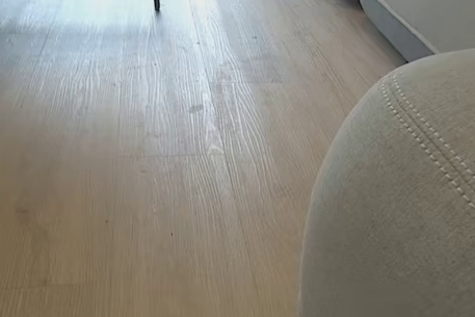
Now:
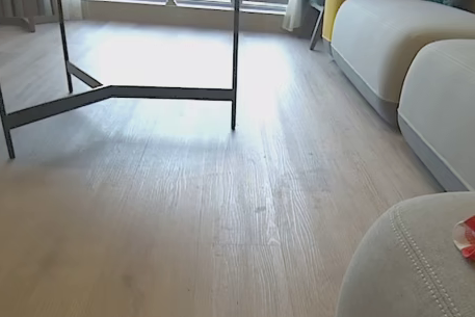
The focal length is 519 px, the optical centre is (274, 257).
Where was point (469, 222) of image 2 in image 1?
out of view
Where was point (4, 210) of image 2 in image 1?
out of view
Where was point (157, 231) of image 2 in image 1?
[63, 143]
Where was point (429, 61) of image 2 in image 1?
out of view
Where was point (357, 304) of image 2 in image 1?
[337, 239]
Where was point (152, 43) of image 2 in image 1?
out of view
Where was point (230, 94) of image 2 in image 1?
out of view
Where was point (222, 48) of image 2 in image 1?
out of view
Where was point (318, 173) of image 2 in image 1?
[265, 59]
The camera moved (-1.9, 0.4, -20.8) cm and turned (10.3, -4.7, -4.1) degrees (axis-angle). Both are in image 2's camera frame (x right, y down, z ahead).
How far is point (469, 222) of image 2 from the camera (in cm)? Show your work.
Same point in image 1: out of view, so can't triangulate
Depth by eye ≈ 45.2 cm
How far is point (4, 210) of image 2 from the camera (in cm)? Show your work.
Same point in image 1: out of view, so can't triangulate
Depth by eye ≈ 118.0 cm
